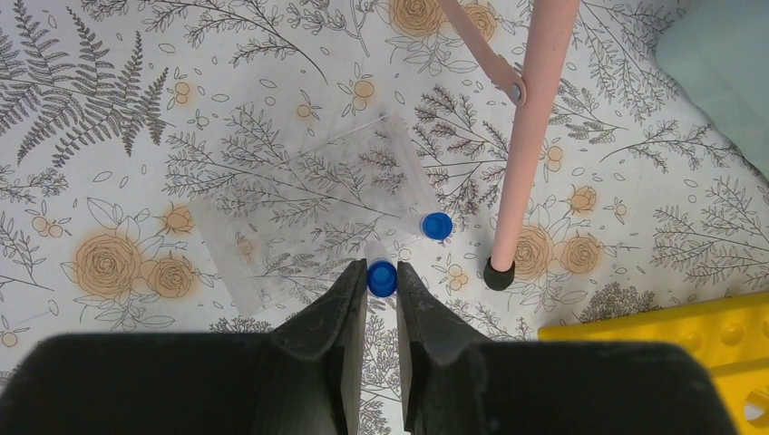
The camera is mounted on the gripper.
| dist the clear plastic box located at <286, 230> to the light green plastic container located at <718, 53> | 280mm |
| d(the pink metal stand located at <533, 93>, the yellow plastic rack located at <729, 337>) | 265mm |
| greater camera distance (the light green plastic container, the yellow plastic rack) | the yellow plastic rack |
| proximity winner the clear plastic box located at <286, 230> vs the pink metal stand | the pink metal stand |
